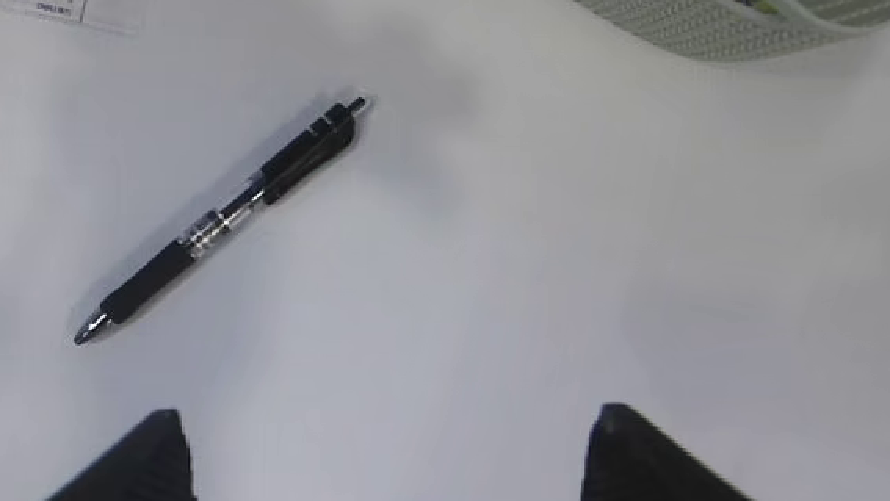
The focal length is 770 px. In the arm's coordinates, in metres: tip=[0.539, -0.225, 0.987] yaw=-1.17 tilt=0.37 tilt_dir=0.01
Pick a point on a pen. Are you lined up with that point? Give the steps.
Pen: at (226, 218)
Spot straight below the gripper: (304, 289)
Gap right in the picture ≈ -0.031 m
Gap up in the picture ≈ 0.029 m
Picture right, in the arm's axes = (cos(yaw), sin(yaw)) = (cos(-1.17), sin(-1.17)) = (0.390, -0.921)
Picture up, in the arm's axes = (-sin(yaw), cos(yaw)) = (0.921, 0.390)
Move = gap right * picture right + gap up * picture up = -0.031 * (0.390, -0.921) + 0.029 * (0.921, 0.390) = (0.015, 0.040) m
Goal = tip + move = (0.539, -0.225) + (0.015, 0.040) = (0.554, -0.185) m
Length of the move = sqrt(0.015^2 + 0.040^2) = 0.043 m
Lined up (within 0.02 m)? 0.043 >= 0.02, so no
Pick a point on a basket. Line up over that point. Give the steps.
Basket: at (641, 2)
Spot straight below the gripper: (304, 289)
Gap right in the picture ≈ 0.127 m
Gap up in the picture ≈ 0.111 m
Picture right, in the arm's axes = (cos(yaw), sin(yaw)) = (cos(-1.17), sin(-1.17)) = (0.390, -0.921)
Picture up, in the arm's axes = (-sin(yaw), cos(yaw)) = (0.921, 0.390)
Move = gap right * picture right + gap up * picture up = 0.127 * (0.390, -0.921) + 0.111 * (0.921, 0.390) = (0.152, -0.074) m
Goal = tip + move = (0.539, -0.225) + (0.152, -0.074) = (0.691, -0.299) m
Length of the move = sqrt(0.152^2 + (-0.074)^2) = 0.169 m
Lined up before moving (within 0.02 m)? 0.169 >= 0.02, so no
